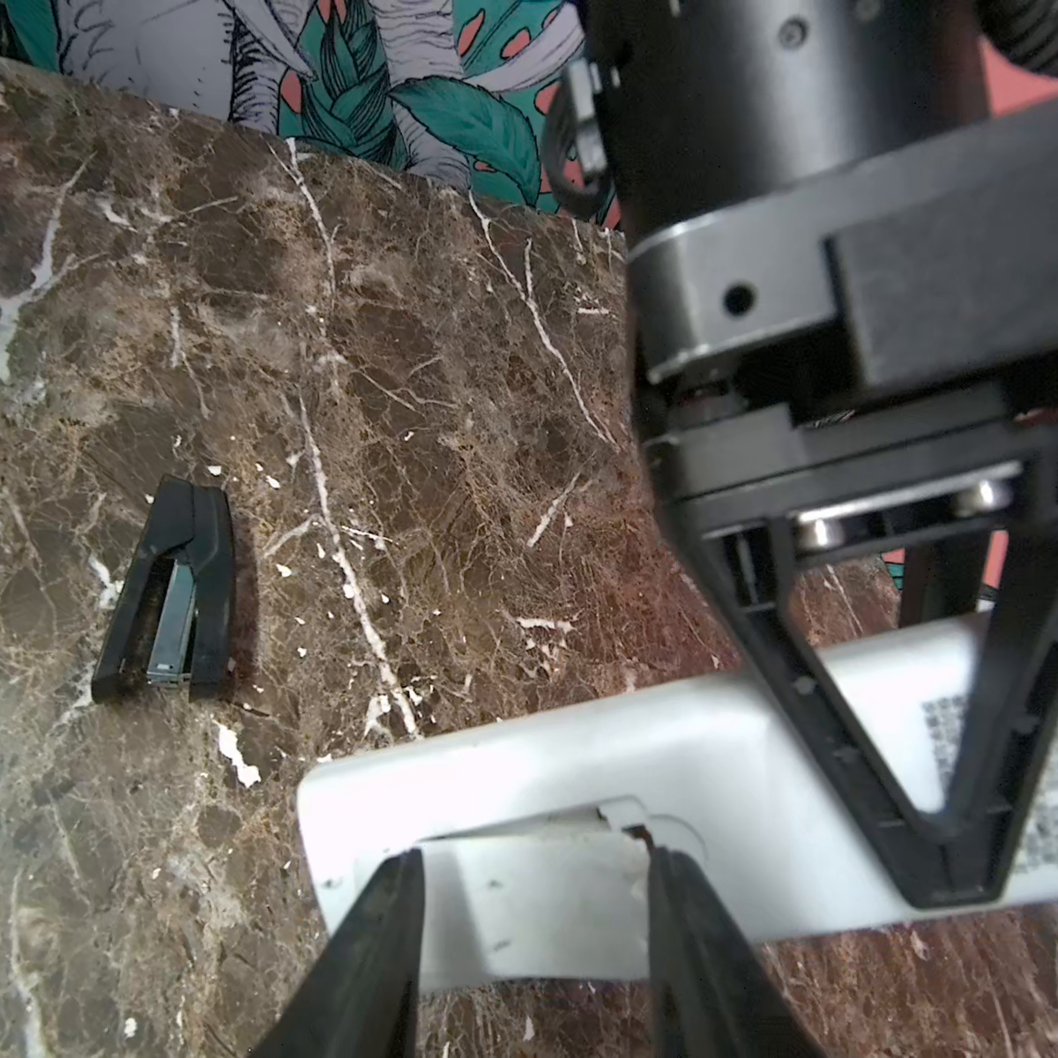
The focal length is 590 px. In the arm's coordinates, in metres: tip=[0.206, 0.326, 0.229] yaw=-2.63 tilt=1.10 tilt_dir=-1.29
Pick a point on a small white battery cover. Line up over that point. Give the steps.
Small white battery cover: at (532, 915)
Where the gripper would land: (464, 903)
Gap right in the picture: about 0.014 m
Gap up in the picture: about -0.002 m
Picture right, in the arm's axes = (cos(yaw), sin(yaw)) = (cos(-2.63), sin(-2.63)) = (-0.872, -0.490)
Picture up, in the arm's axes = (-sin(yaw), cos(yaw)) = (0.490, -0.872)
Move = gap right * picture right + gap up * picture up = 0.014 * (-0.872, -0.490) + (-0.002) * (0.490, -0.872) = (-0.013, -0.005) m
Target = tip + move = (0.206, 0.326) + (-0.013, -0.005) = (0.193, 0.321) m
Length of the move = sqrt((-0.013)^2 + (-0.005)^2) = 0.014 m
Already lined up (within 0.02 m)? 0.014 < 0.02, so yes
